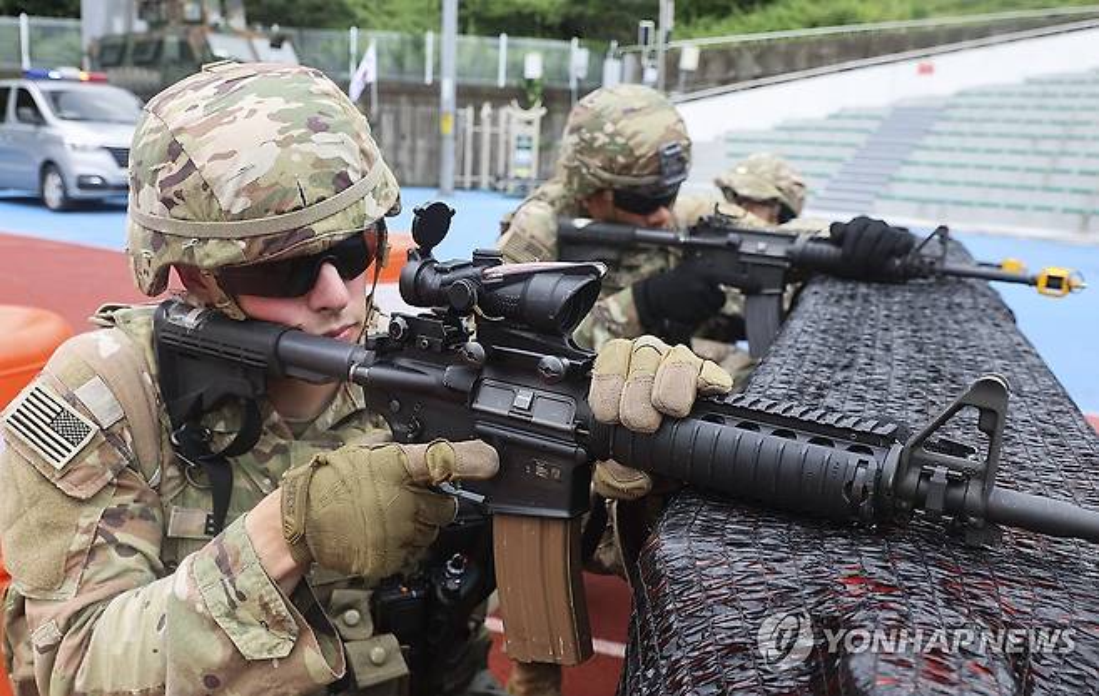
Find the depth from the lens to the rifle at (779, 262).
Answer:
2.30m.
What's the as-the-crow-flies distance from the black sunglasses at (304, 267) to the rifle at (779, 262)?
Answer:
1.01m.
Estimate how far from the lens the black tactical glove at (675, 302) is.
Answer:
2.29m.
